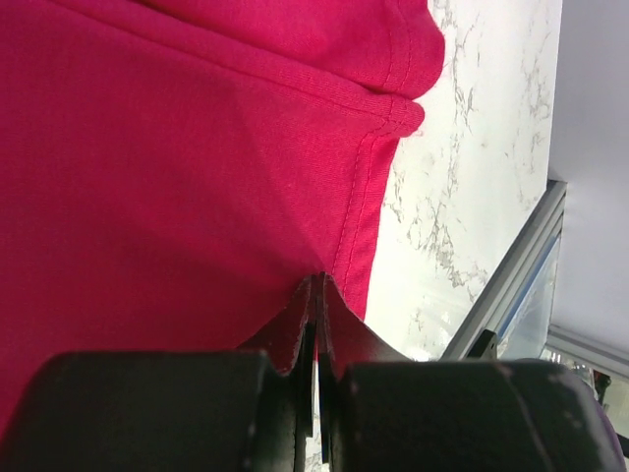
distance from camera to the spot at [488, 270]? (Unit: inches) About 12.5 in.
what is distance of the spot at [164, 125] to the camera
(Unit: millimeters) About 96 mm.
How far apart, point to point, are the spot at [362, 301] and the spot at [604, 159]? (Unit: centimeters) About 37.2 cm.
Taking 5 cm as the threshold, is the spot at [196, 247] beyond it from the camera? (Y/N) Y.
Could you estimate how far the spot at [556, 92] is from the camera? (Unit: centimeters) About 37.8 cm.
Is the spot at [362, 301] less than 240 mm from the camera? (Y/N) Y.
